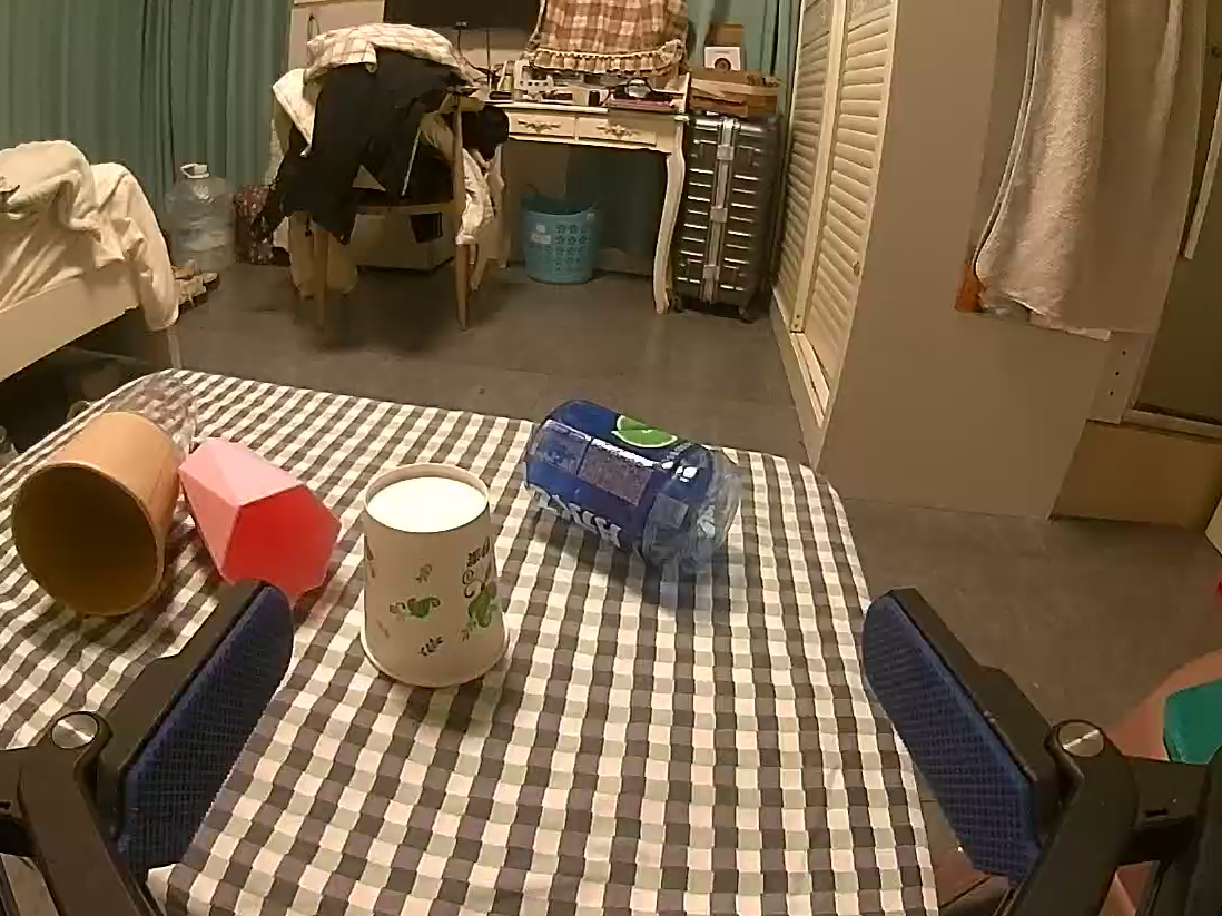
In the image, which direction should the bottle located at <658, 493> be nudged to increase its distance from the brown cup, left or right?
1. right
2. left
1
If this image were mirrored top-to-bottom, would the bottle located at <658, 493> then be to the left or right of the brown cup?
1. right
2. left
1
